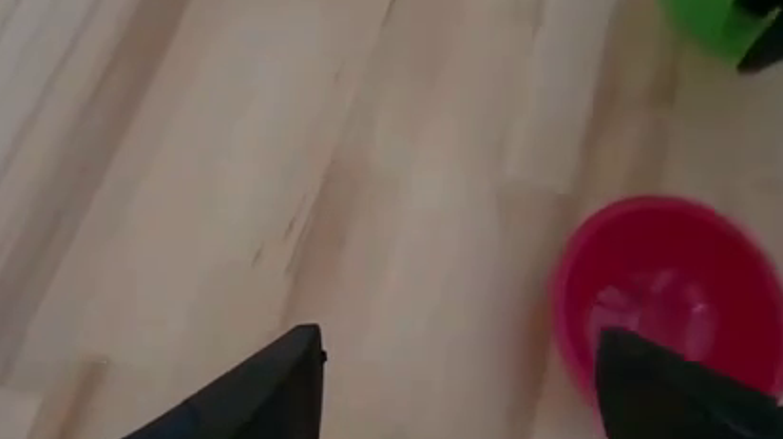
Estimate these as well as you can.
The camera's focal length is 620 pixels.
**Question:** Does moving the red bowl at pixel (675, 293) to the image centre require increasing its x-coordinate?
(a) no
(b) yes
**Answer:** (a) no

**Question:** Would pulling the red bowl at pixel (675, 293) to the left bring it closer to the centre of the photo?
(a) yes
(b) no
**Answer:** (a) yes

